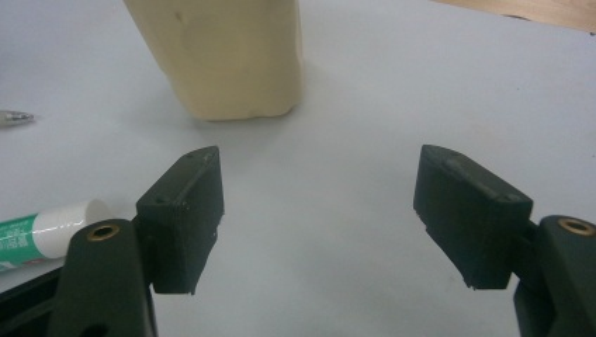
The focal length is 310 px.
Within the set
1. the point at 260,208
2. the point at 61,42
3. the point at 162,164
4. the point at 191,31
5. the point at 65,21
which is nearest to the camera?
the point at 191,31

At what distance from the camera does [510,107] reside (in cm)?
19.8

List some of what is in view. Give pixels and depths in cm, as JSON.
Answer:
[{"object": "beige cup", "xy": [221, 54], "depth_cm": 15.8}]

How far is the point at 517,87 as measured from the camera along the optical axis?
20.7 cm

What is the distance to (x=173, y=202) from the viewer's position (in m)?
0.069

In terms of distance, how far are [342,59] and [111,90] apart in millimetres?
183

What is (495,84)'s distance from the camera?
210 millimetres

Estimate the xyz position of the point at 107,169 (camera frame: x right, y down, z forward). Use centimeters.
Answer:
(-12.3, 0.1, 19.6)

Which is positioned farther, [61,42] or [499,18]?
[61,42]

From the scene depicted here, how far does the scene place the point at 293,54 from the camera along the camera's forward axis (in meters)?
0.169

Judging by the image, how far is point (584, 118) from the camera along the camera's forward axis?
0.189 metres

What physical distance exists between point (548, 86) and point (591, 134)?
43 mm

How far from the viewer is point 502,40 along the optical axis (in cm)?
23.6

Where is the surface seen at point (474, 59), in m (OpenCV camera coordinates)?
(0.132, -0.081, 0.226)

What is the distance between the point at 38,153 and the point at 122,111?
0.199ft

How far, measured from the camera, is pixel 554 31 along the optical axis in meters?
0.236

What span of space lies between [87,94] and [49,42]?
0.101m

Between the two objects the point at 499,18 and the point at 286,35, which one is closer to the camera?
the point at 286,35
